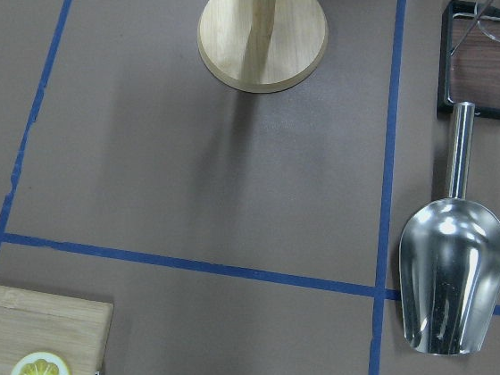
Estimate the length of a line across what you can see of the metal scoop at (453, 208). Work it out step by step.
True size ~ 23.1 cm
Edges: (453, 112), (453, 354)
Size in pixels = 354 - 112 = 242 px
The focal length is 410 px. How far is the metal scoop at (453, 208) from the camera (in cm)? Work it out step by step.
Distance = focal length * true size / size in pixels = 410 * 23.1 / 242 = 39.1 cm
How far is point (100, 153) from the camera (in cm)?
45.8
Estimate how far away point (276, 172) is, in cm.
44.5
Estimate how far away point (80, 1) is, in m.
0.508
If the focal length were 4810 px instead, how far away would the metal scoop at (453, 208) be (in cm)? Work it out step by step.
Distance = focal length * true size / size in pixels = 4810 * 23.1 / 242 = 459.1 cm
